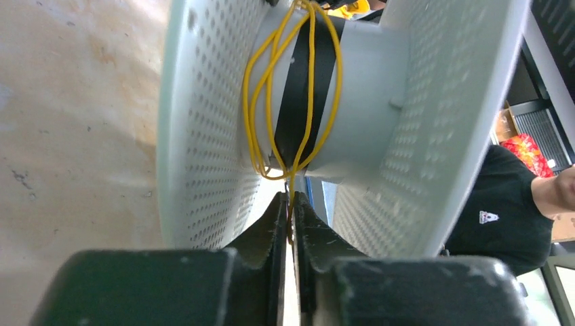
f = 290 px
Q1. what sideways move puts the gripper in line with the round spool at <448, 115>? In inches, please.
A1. 1.6in to the right

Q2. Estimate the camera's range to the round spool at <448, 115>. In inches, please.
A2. 2.9in

